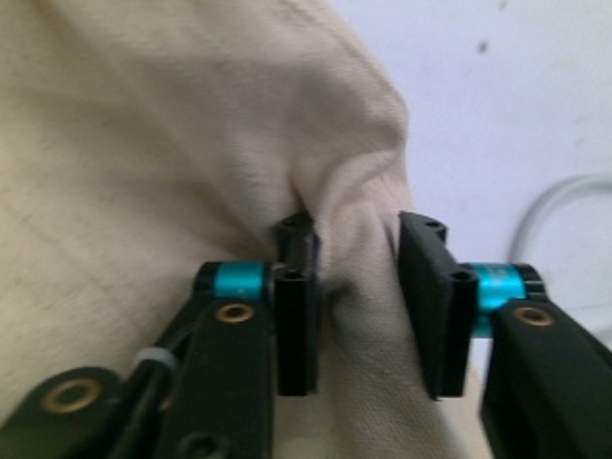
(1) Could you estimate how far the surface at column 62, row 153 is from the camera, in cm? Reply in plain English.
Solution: From where the picture was taken, the surface at column 62, row 153 is about 9.9 cm away.
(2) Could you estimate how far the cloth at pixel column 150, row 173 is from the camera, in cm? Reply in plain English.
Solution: From where the picture was taken, the cloth at pixel column 150, row 173 is about 9.9 cm away.
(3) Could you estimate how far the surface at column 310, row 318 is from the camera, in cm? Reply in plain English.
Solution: From where the picture was taken, the surface at column 310, row 318 is about 7.9 cm away.
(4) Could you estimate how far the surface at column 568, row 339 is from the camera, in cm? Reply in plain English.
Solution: From where the picture was taken, the surface at column 568, row 339 is about 6.5 cm away.
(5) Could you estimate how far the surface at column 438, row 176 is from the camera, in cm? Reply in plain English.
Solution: From where the picture was taken, the surface at column 438, row 176 is about 15.1 cm away.
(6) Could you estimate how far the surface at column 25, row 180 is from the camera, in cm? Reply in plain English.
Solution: From where the picture was taken, the surface at column 25, row 180 is about 11.3 cm away.
